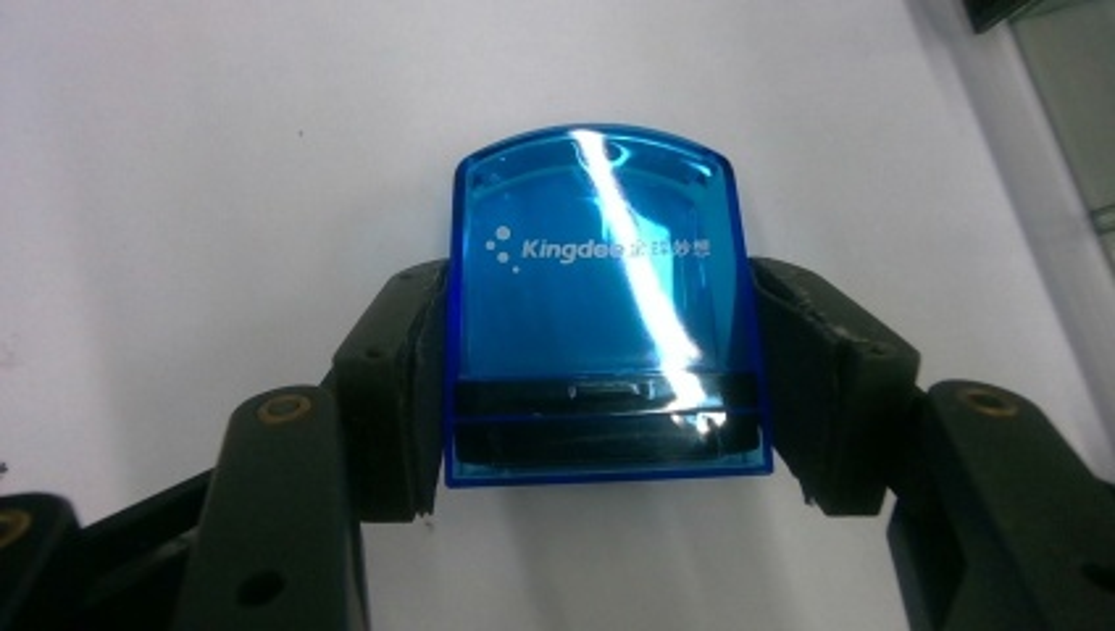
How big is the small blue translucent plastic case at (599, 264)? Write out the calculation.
Actual span: about 5.5 cm
Opposite edges: (594, 126), (609, 478)
Span in the image = sqrt((609 - 594)^2 + (478 - 126)^2) = 352 px
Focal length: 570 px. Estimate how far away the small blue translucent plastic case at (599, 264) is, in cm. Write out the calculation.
Distance from the camera = focal length * actual span / span in the image = 570 * 5.5 / 352 = 8.9 cm
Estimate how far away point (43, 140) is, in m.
0.11
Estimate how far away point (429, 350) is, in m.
0.08
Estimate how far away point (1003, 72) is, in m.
0.12
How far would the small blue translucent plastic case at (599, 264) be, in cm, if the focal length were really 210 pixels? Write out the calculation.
Distance from the camera = focal length * actual span / span in the image = 210 * 5.5 / 352 = 3.3 cm
